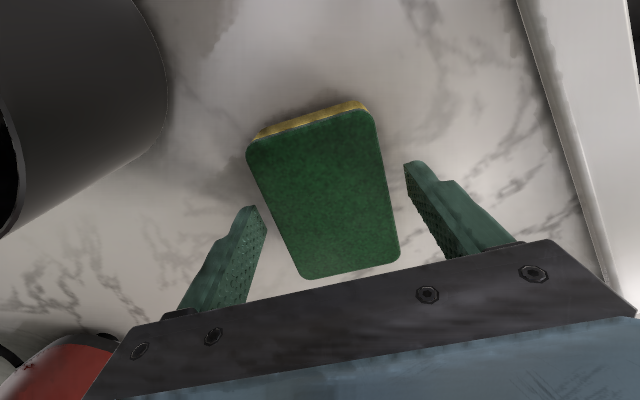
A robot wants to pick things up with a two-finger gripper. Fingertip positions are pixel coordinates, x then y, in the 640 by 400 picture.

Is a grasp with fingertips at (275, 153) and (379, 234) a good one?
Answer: No

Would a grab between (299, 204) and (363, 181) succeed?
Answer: No

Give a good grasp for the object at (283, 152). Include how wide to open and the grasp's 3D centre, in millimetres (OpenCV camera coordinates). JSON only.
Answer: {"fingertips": [[264, 207], [399, 171]], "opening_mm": 88, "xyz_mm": [6, -6, 164]}

